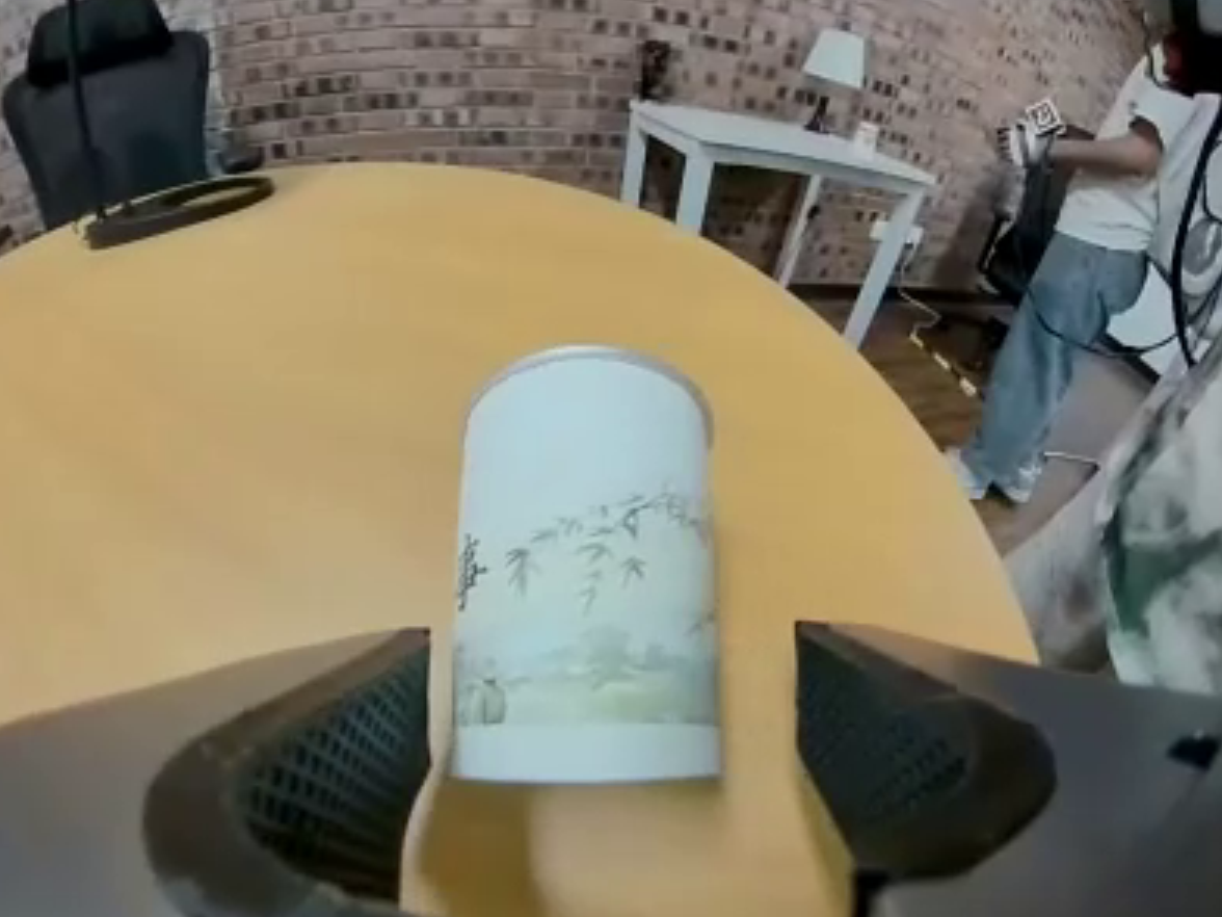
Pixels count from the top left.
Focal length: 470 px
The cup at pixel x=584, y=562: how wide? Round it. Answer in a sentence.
A gripper closing on the cup at pixel x=584, y=562 needs an opening of about 6 cm.
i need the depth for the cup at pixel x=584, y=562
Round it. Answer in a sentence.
The estimated depth of the cup at pixel x=584, y=562 from the camera is 9 cm.
